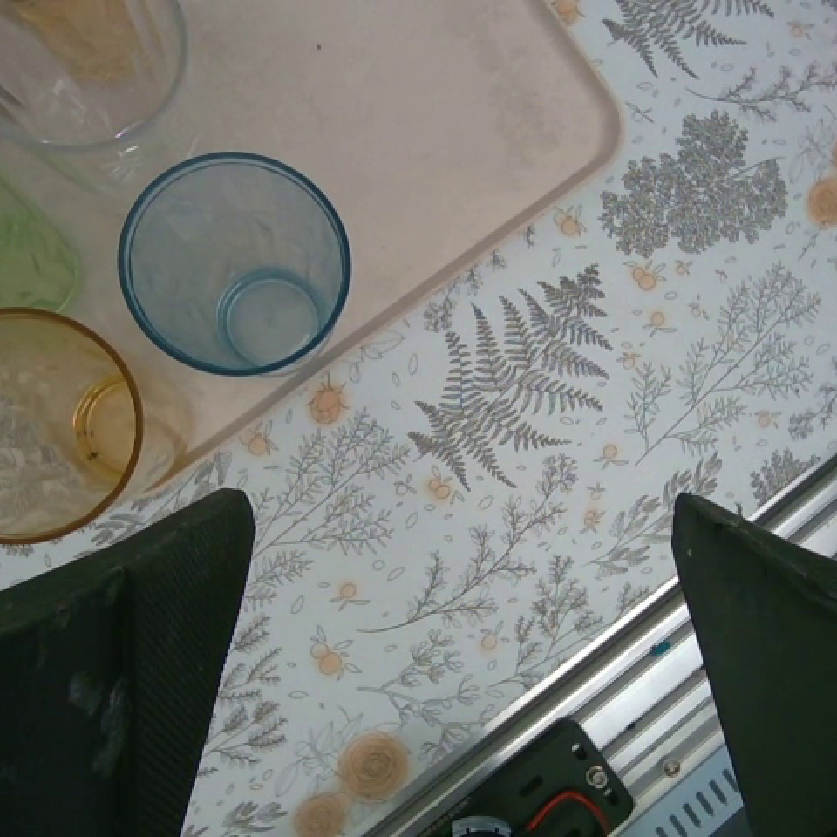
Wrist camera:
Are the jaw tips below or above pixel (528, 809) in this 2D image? above
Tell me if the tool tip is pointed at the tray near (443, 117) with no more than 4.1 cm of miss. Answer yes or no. no
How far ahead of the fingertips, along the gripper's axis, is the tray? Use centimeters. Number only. 32
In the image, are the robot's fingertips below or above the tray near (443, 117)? below
